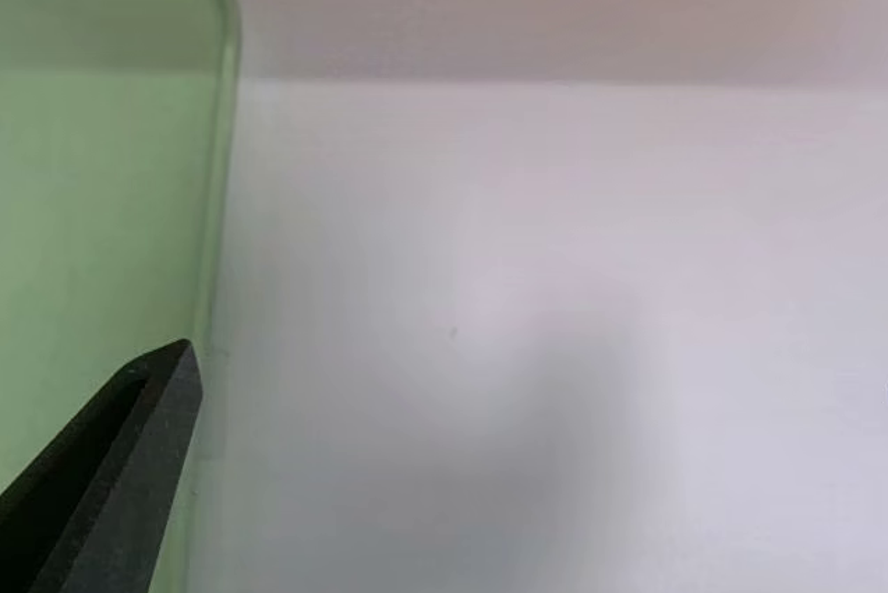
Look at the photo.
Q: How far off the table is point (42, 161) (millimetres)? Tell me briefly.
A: It's 0 mm up.
